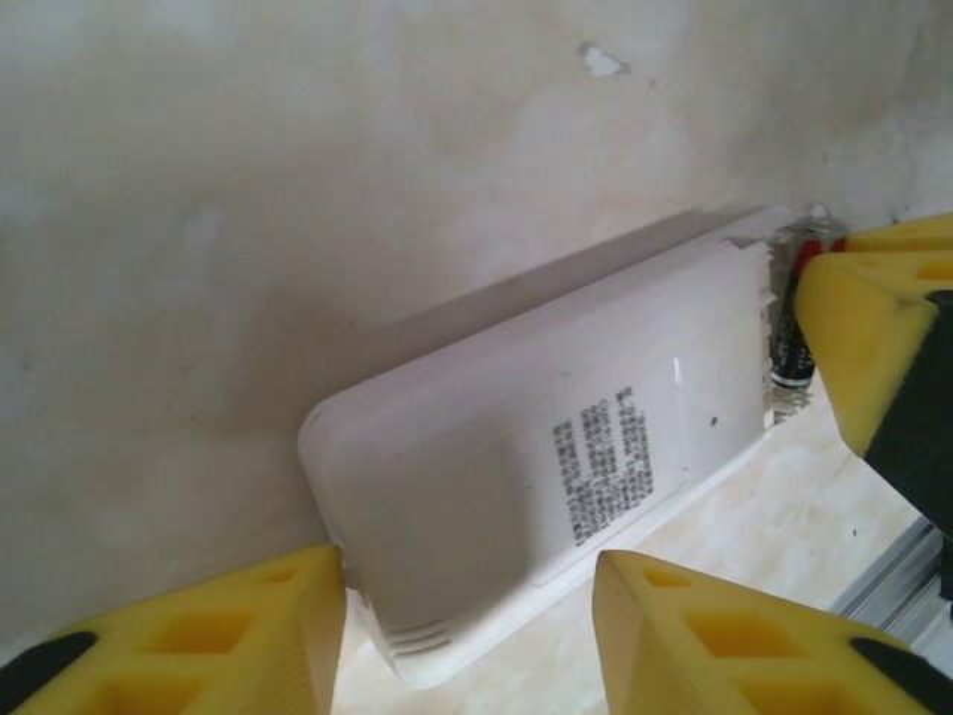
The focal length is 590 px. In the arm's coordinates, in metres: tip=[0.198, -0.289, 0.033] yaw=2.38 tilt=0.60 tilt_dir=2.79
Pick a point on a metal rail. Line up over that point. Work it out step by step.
Metal rail: at (892, 583)
Where the gripper would land: (466, 571)
Error right in the image ≈ 0.213 m
Error up in the image ≈ -0.086 m
Image right, in the arm's axes = (cos(yaw), sin(yaw)) = (cos(2.38), sin(2.38)) = (-0.724, 0.690)
Image up, in the arm's axes = (-sin(yaw), cos(yaw)) = (-0.690, -0.724)
Move = error right · image right + error up · image up = 0.213 · (-0.724, 0.690) + (-0.086) · (-0.690, -0.724) = (-0.095, 0.209) m
Goal = tip + move = (0.198, -0.289) + (-0.095, 0.209) = (0.103, -0.080) m
Length of the move = √((-0.095)² + 0.209²) = 0.230 m
Lined up already (within 0.02 m)? 0.230 ≥ 0.02, so no
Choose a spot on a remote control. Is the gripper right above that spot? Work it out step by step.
Remote control: at (521, 478)
Where the gripper would land: (466, 571)
Error right in the image ≈ 0.010 m
Error up in the image ≈ 0.014 m
Image right, in the arm's axes = (cos(yaw), sin(yaw)) = (cos(2.38), sin(2.38)) = (-0.724, 0.690)
Image up, in the arm's axes = (-sin(yaw), cos(yaw)) = (-0.690, -0.724)
Move = error right · image right + error up · image up = 0.010 · (-0.724, 0.690) + 0.014 · (-0.690, -0.724) = (-0.017, -0.003) m
Goal = tip + move = (0.198, -0.289) + (-0.017, -0.003) = (0.181, -0.292) m
Length of the move = √((-0.017)² + (-0.003)²) = 0.017 m
Lined up (within 0.02 m)? 0.017 < 0.02, so yes
